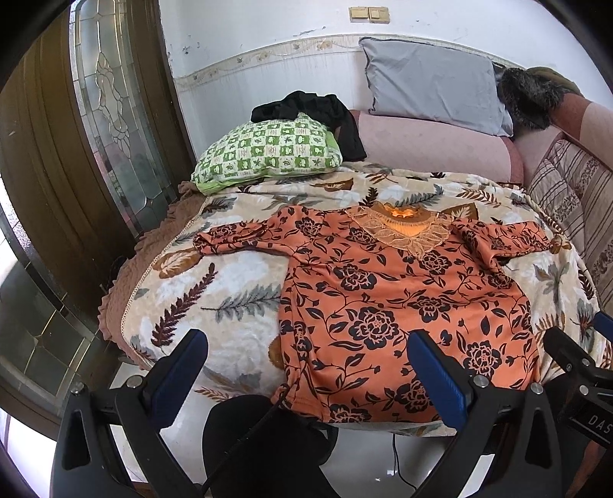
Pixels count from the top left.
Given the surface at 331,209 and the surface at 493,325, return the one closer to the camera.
The surface at 493,325.
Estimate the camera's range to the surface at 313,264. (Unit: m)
0.444m.
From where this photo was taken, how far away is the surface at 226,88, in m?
0.920m.
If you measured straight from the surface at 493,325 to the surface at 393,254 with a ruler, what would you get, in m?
0.245m.
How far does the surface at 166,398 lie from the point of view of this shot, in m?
0.066m.
